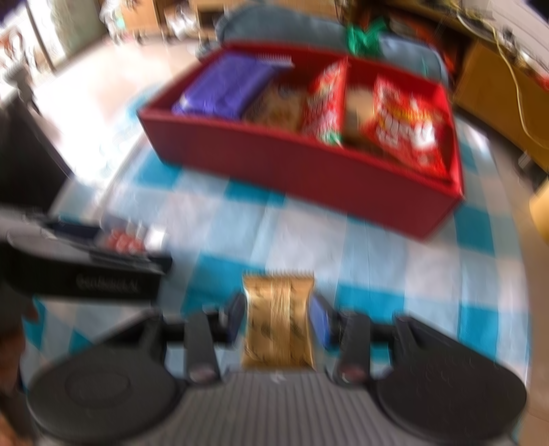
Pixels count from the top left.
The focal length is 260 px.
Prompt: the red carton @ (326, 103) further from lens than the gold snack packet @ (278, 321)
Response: yes

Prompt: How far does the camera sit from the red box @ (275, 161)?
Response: It's 19.1 cm away.

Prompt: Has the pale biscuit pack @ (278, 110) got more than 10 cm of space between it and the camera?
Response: yes

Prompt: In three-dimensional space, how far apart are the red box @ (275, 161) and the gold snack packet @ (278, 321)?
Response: Estimated: 11.8 cm.

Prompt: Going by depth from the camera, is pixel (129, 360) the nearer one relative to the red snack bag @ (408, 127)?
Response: yes

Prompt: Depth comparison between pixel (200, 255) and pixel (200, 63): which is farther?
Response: Pixel (200, 63) is further.

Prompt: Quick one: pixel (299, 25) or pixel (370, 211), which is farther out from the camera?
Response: It's pixel (299, 25).

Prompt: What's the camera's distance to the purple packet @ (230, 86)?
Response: Somewhere near 19.4 cm.

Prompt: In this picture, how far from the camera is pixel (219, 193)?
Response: I'd estimate 23.0 cm.

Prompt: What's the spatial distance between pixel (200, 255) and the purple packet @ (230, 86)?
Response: Around 15.0 cm.

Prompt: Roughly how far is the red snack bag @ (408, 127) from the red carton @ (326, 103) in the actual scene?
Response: About 7.6 cm apart.

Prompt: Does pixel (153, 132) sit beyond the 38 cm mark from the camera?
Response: no

